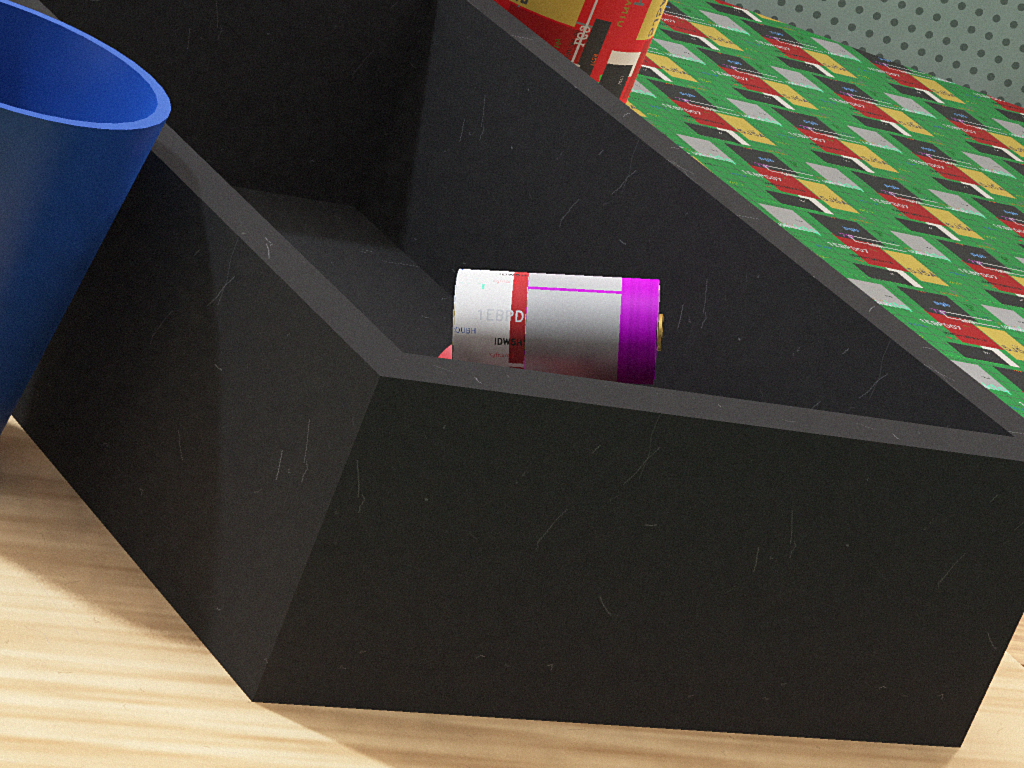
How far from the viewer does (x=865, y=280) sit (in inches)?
140.79

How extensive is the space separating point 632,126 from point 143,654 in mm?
279

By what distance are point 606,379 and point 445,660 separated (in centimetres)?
15.3

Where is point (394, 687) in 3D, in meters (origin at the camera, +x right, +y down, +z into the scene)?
(-0.024, 0.063, 0.755)

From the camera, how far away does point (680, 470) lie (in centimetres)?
76.7

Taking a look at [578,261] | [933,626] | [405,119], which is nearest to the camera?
[933,626]

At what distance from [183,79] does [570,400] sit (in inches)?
11.72

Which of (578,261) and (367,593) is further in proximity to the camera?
(578,261)

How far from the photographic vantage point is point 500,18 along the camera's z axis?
102.0 centimetres

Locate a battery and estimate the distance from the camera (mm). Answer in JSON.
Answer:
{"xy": [559, 324], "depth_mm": 886}

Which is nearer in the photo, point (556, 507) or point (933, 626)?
point (556, 507)

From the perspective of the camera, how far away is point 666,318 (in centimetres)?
93.9

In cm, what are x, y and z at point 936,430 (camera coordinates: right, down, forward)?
(9.5, 1.0, 81.7)

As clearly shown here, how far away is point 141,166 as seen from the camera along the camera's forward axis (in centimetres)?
76.9

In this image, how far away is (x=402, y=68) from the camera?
104.3 cm

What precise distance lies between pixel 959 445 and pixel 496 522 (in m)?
0.12

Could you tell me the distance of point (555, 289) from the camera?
89.0cm

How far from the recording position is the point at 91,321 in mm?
803
